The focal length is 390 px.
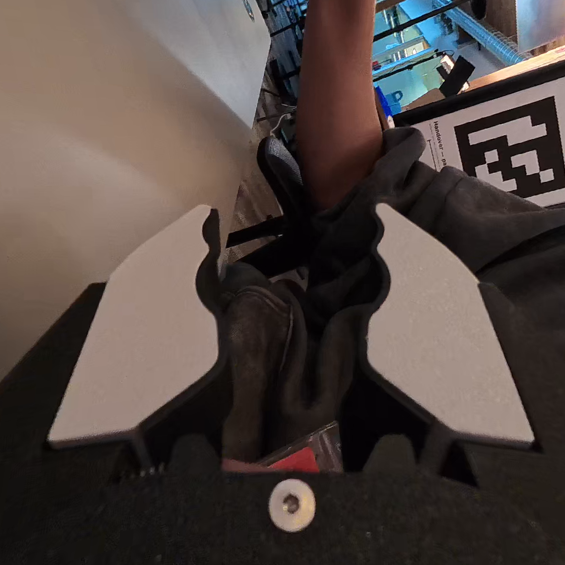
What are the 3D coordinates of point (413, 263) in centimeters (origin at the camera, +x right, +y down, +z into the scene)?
(3.3, -0.5, 9.6)

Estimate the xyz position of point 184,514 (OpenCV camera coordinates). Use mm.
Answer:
(-12, 28, 52)

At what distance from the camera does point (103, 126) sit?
17.7 centimetres

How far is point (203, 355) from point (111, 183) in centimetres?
12.9

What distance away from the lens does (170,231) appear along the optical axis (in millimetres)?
110

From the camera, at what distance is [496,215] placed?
34.4 centimetres

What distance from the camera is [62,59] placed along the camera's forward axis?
0.161 metres

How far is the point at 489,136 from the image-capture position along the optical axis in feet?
1.961

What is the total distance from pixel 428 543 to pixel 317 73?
1.212ft

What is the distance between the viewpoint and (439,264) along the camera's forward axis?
0.095m

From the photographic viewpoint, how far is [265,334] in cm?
34.6

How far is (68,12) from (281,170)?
0.296 metres

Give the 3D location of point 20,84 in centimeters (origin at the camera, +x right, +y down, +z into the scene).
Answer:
(-9.7, -7.5, 14.0)

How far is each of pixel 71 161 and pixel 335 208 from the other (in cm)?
29.7

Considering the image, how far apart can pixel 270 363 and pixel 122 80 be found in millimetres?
235

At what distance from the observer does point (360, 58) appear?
1.061ft

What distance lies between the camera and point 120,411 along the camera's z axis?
6.8 centimetres
